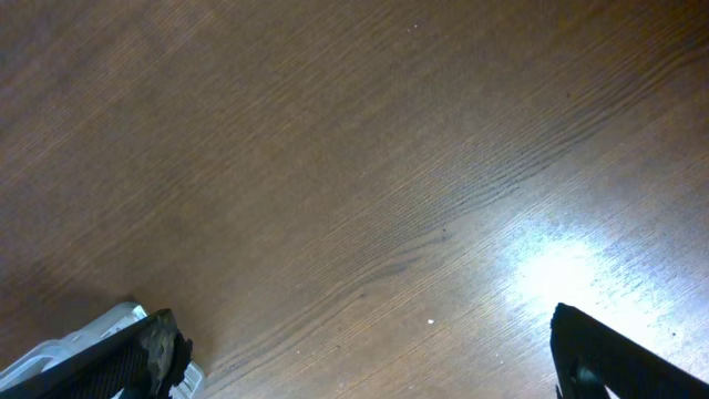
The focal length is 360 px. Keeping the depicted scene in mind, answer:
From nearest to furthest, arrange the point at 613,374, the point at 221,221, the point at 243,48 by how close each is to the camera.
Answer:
the point at 613,374 → the point at 243,48 → the point at 221,221

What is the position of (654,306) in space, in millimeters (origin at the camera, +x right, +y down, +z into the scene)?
(300, 107, 352)

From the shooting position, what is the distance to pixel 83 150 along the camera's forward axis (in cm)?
31.4

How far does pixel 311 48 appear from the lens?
1.006 ft

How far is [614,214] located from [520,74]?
0.527 feet

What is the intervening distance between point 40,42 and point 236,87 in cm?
16.7

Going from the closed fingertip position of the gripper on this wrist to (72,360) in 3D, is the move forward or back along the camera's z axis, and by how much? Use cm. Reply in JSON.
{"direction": "back", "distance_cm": 2.6}

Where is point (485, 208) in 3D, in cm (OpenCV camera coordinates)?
(12.4, 1.0, 33.2)

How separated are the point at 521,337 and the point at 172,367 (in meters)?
0.352

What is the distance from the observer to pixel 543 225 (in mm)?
336

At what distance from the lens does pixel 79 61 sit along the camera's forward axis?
303 mm

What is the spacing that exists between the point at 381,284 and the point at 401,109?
16.2cm

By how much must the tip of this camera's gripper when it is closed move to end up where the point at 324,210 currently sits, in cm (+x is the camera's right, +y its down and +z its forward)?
(-2.5, -2.4, 23.3)

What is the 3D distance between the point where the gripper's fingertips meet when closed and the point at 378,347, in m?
0.280

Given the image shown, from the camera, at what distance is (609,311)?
1.155ft

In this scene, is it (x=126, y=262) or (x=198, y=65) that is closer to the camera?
(x=198, y=65)

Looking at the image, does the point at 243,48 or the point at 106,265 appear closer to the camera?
the point at 243,48

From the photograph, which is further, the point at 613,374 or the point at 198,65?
the point at 198,65

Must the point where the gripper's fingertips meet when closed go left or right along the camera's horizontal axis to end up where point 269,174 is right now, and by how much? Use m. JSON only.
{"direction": "left", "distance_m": 0.073}

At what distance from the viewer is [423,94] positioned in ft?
1.033

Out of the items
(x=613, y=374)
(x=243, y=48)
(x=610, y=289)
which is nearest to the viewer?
(x=613, y=374)

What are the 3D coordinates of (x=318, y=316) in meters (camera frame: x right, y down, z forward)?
(-0.031, 0.113, 0.343)

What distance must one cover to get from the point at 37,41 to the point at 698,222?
2.022 feet

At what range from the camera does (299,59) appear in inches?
12.11

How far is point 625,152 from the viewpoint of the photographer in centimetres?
32.8

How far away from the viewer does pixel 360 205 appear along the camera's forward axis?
0.328 m

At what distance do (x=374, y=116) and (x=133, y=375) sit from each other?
0.273 metres
